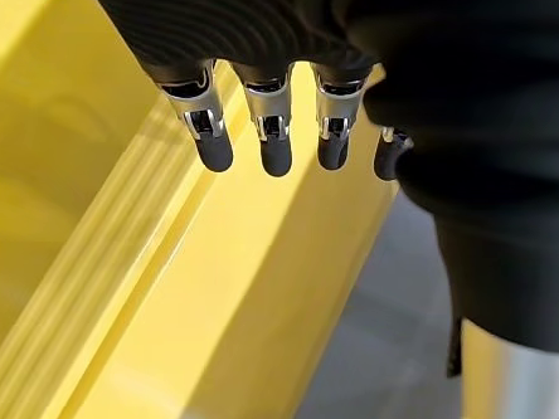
Tell me which of the spot at pixel (540,376) and the spot at pixel (333,101) sits nearer to the lens. The spot at pixel (540,376).
Going by depth from the camera, is the spot at pixel (521,247) the nearer one relative to the spot at pixel (151,10)? Yes.
How far away does the spot at pixel (103,355) sit from the point where this was shot, in cm? Approximately 17.6cm.
